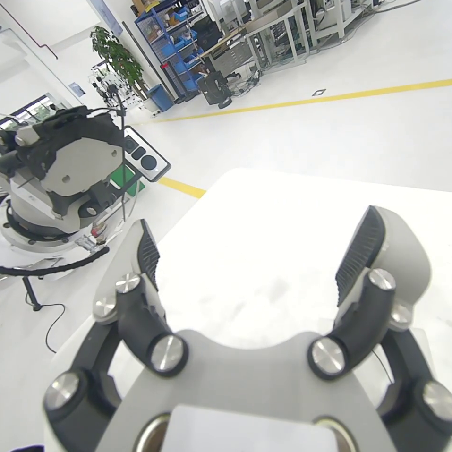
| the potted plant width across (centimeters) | 49 |
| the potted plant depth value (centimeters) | 407 |
